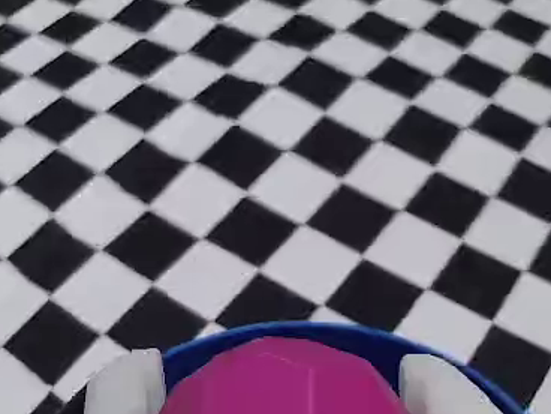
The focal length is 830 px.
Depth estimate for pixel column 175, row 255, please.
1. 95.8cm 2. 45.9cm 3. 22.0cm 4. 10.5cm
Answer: 3. 22.0cm
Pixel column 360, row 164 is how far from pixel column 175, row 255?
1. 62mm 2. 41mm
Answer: 1. 62mm
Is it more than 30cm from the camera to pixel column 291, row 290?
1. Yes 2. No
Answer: 2. No
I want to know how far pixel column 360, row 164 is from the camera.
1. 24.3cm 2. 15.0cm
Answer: 1. 24.3cm
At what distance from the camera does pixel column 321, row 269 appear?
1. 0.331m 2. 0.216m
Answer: 2. 0.216m
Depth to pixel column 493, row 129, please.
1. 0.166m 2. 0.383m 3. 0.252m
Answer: 3. 0.252m
